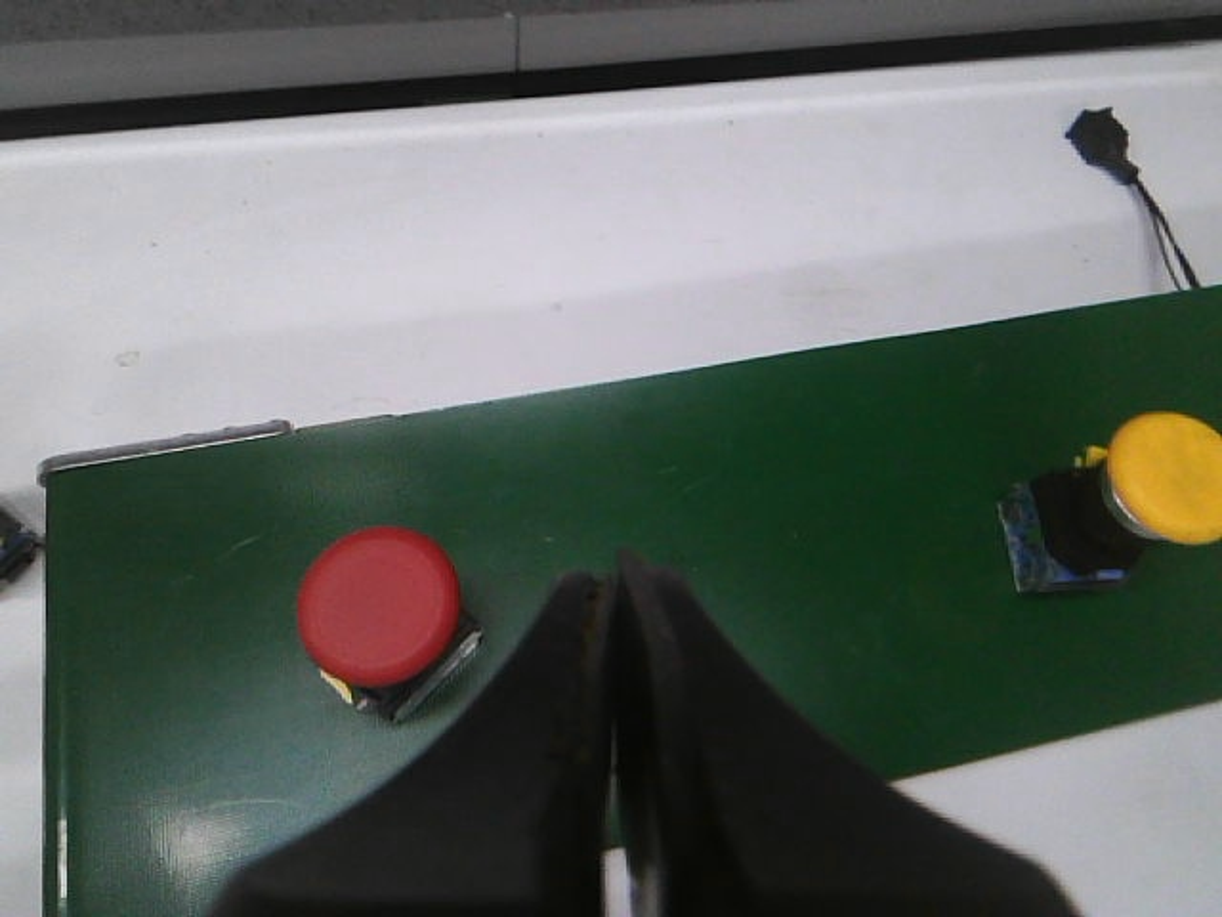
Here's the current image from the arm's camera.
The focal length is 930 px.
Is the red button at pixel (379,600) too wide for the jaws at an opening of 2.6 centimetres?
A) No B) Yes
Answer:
B
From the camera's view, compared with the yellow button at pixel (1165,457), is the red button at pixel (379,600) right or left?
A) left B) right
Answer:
A
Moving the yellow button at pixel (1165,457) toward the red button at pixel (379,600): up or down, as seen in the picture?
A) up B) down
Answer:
B
